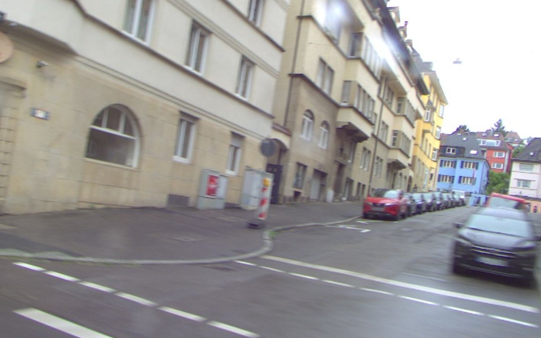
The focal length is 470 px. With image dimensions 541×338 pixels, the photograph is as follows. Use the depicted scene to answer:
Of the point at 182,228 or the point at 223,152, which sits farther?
the point at 223,152

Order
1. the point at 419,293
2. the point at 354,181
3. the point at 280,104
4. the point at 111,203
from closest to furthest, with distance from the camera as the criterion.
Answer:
the point at 419,293 < the point at 111,203 < the point at 280,104 < the point at 354,181

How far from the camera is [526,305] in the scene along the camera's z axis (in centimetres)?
924

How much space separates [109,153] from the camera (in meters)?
16.3

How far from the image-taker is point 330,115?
3120 cm

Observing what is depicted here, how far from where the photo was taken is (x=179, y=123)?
16763 millimetres

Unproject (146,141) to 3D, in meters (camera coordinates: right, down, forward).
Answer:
(-4.05, -0.87, 15.19)

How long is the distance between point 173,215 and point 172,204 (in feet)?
5.09

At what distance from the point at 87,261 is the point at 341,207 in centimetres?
2496

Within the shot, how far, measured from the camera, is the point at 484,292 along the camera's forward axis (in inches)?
400

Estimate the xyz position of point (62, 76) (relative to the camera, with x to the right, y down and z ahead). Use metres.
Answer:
(-5.41, -2.34, 11.98)

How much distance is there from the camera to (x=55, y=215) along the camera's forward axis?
12.0 metres

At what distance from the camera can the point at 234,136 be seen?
20.7 metres

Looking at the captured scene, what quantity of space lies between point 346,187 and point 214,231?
2569cm

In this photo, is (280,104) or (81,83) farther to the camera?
(280,104)

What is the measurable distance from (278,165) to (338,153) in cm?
802

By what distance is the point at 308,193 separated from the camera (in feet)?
96.0

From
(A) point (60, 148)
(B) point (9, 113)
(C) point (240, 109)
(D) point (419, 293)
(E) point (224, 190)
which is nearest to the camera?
(D) point (419, 293)

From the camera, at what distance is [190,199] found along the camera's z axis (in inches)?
701

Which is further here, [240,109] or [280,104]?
[280,104]

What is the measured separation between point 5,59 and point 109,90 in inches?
132

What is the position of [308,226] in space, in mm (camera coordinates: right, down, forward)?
(1518, 2227, 19177)

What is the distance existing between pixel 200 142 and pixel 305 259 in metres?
7.84
